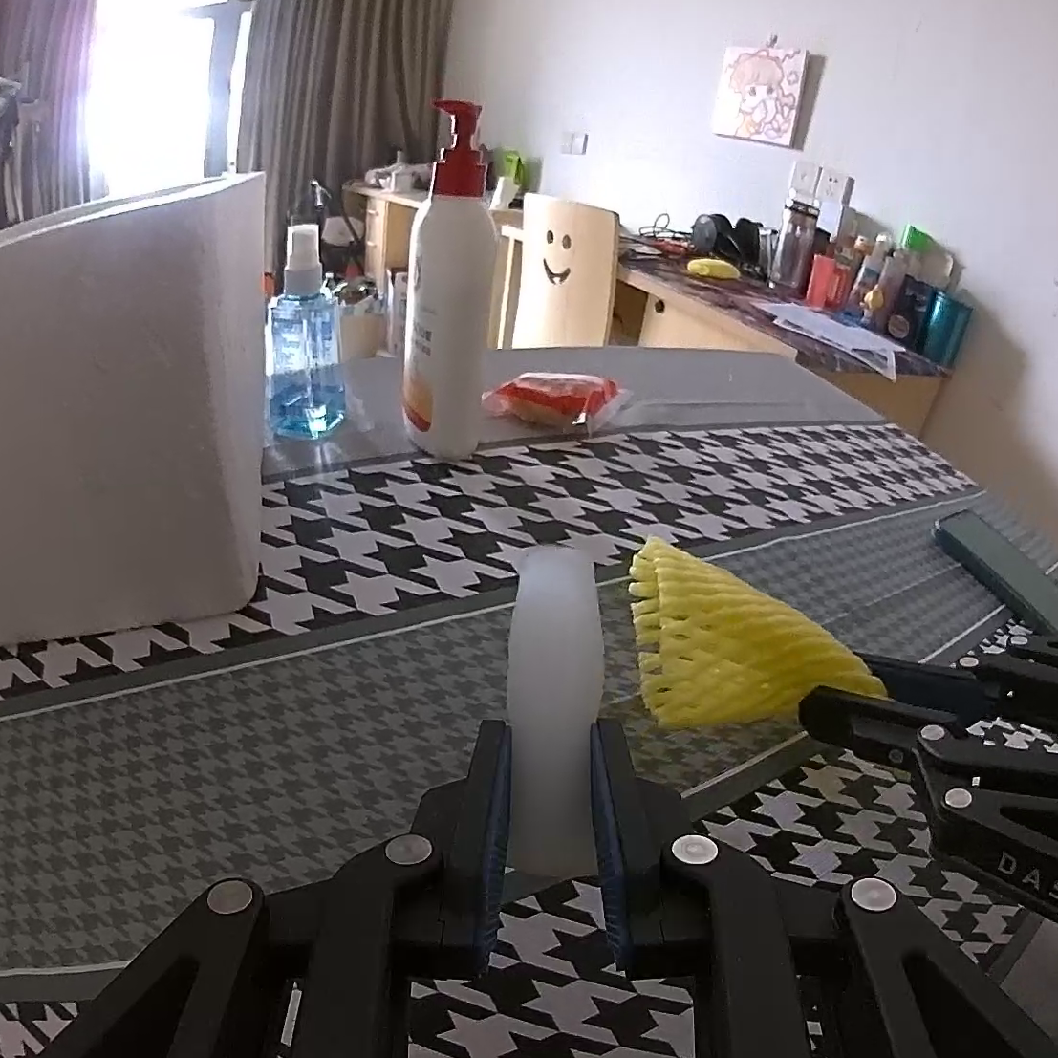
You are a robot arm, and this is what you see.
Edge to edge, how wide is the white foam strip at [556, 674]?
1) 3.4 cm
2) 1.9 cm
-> 2)
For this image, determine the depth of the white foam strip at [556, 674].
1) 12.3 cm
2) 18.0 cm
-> 1)
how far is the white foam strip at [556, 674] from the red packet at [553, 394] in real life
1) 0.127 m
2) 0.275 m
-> 2)
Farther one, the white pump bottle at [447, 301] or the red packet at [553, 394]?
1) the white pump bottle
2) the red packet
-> 2)
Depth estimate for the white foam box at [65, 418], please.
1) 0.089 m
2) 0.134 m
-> 2)
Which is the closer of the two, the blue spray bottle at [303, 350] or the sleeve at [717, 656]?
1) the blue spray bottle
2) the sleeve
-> 2)
